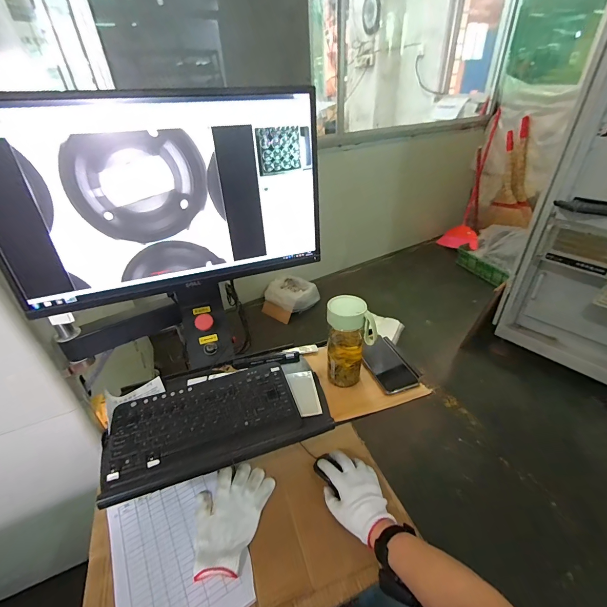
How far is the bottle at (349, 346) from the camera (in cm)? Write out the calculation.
Edges: (350, 295), (352, 386)
Physical size ≈ 17.6 cm
Size in pixels = √((352 − 350)² + (386 − 295)²) = 91 px
Focal length ≈ 320 px
Depth = focal length × physical size / size in pixels = 320 × 17.6 / 91 = 61.9 cm
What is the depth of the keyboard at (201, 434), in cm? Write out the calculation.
Edges: (100, 462), (321, 386)
Physical size ≈ 42.4 cm
Size in pixels = √((321 − 100)² + (462 − 386)²) = 234 px
Depth = focal length × physical size / size in pixels = 320 × 42.4 / 234 = 58.0 cm
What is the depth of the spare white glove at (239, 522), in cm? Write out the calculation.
Edges: (246, 462), (197, 581)
Physical size ≈ 24.7 cm
Size in pixels = √((246 − 197)² + (581 − 462)²) = 129 px
Depth = focal length × physical size / size in pixels = 320 × 24.7 / 129 = 61.3 cm
